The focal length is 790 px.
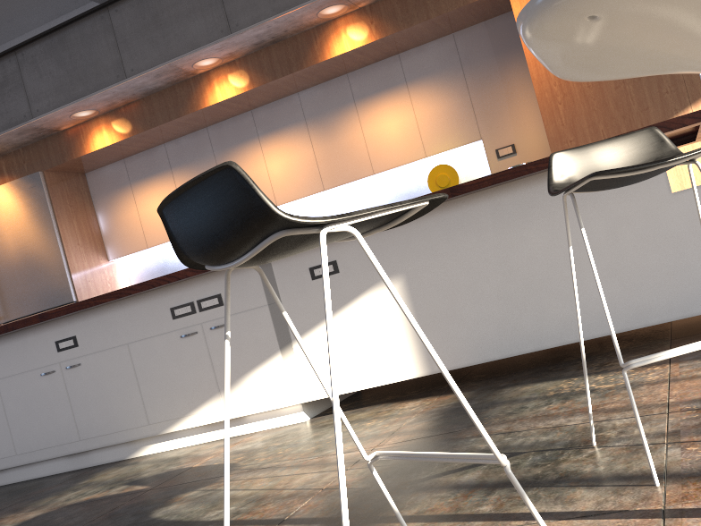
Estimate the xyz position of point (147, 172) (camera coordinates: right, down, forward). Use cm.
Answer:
(-194, -86, 768)

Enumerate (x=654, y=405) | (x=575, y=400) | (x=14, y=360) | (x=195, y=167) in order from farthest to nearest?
(x=195, y=167)
(x=14, y=360)
(x=575, y=400)
(x=654, y=405)

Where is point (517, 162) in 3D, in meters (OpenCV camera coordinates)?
(1.34, -0.81, 6.32)

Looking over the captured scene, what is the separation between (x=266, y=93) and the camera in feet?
22.3

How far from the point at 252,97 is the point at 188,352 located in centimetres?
305

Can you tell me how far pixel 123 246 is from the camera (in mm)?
7835

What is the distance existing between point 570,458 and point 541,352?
2348mm

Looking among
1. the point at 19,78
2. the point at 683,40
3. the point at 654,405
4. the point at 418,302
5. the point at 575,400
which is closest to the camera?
the point at 683,40

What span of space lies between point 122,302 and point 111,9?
9.74 feet

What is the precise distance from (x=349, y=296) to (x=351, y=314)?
0.31 ft

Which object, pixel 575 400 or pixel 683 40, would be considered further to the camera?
pixel 575 400

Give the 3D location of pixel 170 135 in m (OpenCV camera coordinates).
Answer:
(-1.64, -1.16, 7.36)

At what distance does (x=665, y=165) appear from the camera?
1826mm

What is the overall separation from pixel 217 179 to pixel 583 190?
3.80 feet

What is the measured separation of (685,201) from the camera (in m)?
3.41

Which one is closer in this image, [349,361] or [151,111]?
[349,361]

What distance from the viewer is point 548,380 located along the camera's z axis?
3.46 metres

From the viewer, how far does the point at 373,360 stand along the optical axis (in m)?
4.03

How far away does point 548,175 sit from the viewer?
7.02 ft

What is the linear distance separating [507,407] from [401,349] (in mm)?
945

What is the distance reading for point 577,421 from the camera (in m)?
2.55

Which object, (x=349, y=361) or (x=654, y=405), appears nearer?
(x=654, y=405)

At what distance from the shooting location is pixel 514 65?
6.28 meters
